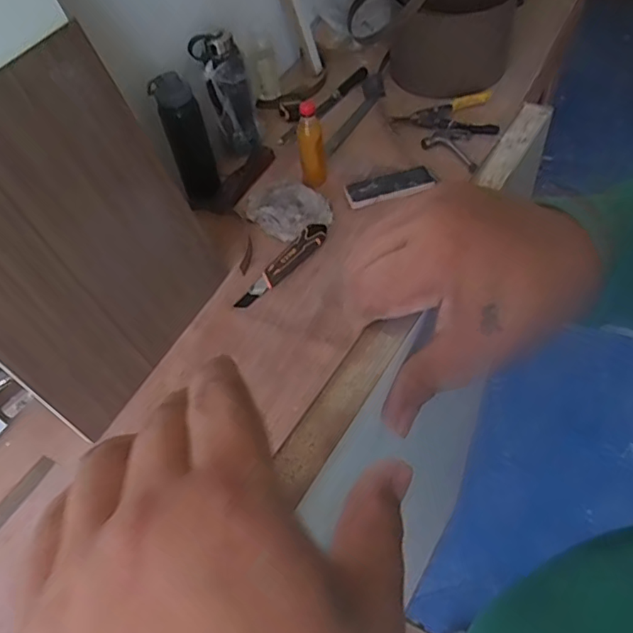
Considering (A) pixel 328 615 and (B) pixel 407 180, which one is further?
(B) pixel 407 180

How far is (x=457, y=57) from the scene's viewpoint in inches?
52.87

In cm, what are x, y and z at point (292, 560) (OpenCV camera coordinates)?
(-0.6, 6.0, 13.8)

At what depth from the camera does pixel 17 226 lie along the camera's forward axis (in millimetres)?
727

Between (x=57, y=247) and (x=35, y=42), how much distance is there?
0.26 meters

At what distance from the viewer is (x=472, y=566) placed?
52.13 inches

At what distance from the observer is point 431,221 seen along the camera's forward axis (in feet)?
0.80

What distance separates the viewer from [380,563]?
16.7 centimetres

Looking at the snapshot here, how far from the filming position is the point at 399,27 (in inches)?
53.44

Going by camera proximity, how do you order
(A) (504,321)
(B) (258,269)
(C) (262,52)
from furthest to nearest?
(C) (262,52) → (B) (258,269) → (A) (504,321)

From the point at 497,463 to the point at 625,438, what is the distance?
327mm

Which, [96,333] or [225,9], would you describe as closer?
[96,333]

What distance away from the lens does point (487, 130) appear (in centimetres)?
124.5

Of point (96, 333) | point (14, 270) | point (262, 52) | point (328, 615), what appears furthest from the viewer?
point (262, 52)

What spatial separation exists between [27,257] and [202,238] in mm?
322

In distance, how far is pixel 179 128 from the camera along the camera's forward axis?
107.5cm

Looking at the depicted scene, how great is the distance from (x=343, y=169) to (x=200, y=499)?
1210 mm

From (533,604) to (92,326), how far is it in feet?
2.31

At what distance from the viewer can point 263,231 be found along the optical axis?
111.9 cm

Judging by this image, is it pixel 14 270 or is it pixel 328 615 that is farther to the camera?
pixel 14 270

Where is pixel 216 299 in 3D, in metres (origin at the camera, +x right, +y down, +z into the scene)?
(-0.184, -0.032, 1.026)

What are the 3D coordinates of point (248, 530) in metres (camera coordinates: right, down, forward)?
(-0.017, 0.052, 0.136)

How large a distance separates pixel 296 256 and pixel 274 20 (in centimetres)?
67.9
